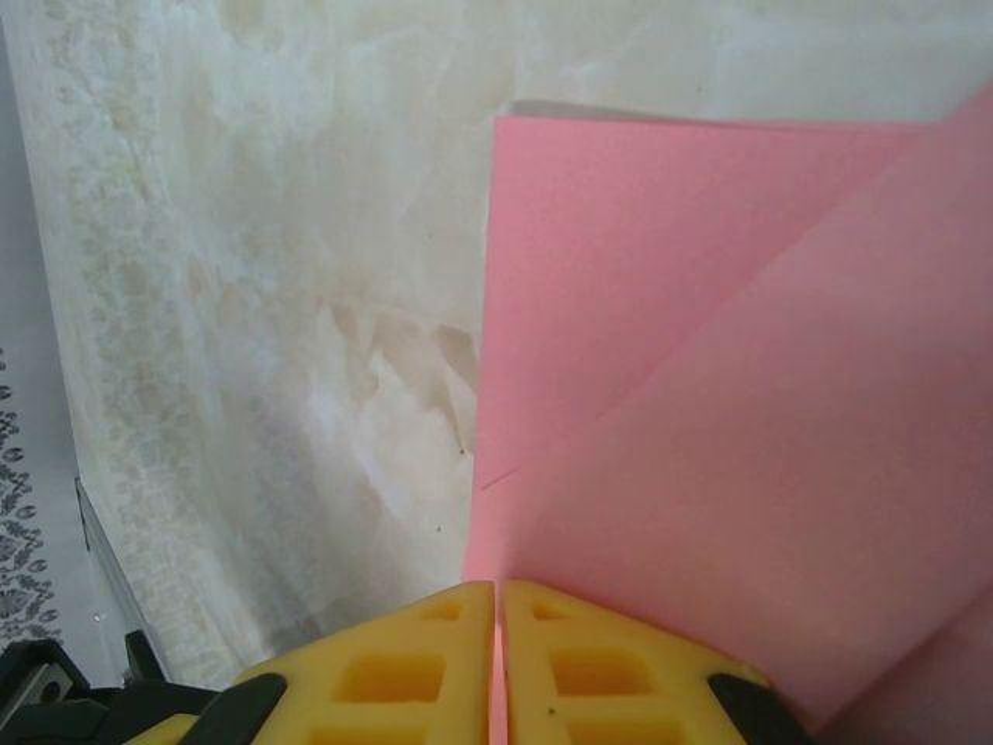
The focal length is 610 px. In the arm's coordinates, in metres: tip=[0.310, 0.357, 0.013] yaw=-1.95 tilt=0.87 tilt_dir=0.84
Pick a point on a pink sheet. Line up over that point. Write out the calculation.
Pink sheet: at (736, 387)
Going straight down, the gripper lands at: (513, 603)
Error right in the picture ≈ 0.035 m
Error up in the picture ≈ 0.040 m
Picture right, in the arm's axes = (cos(yaw), sin(yaw)) = (cos(-1.95), sin(-1.95)) = (-0.370, -0.929)
Picture up, in the arm's axes = (-sin(yaw), cos(yaw)) = (0.929, -0.370)
Move = error right × picture right + error up × picture up = 0.035 × (-0.370, -0.929) + 0.040 × (0.929, -0.370) = (0.024, -0.047) m
New position = tip + move = (0.310, 0.357) + (0.024, -0.047) = (0.334, 0.310) m
Distance to move = √(0.024² + (-0.047)²) = 0.053 m
Lined up already (within 0.02 m)? 0.053 ≥ 0.02, so no
